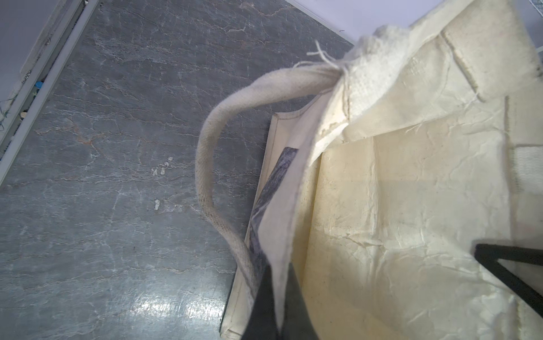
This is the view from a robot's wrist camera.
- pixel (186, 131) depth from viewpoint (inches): 13
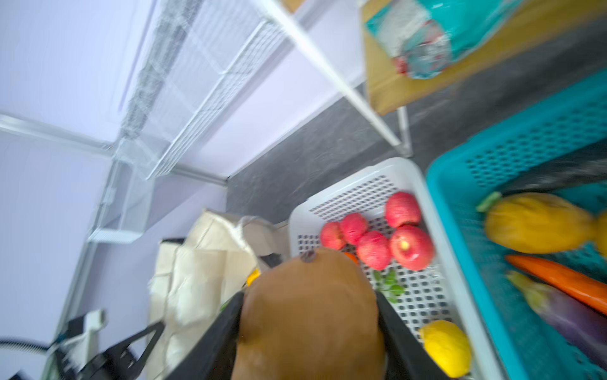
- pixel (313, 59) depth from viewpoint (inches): 8
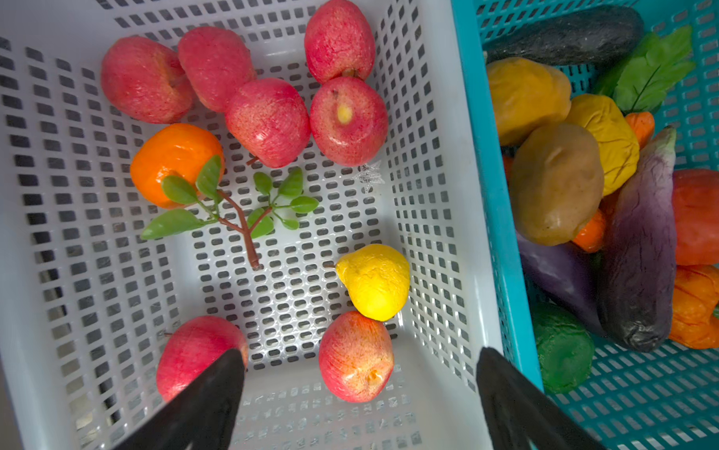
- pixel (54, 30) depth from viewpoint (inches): 6
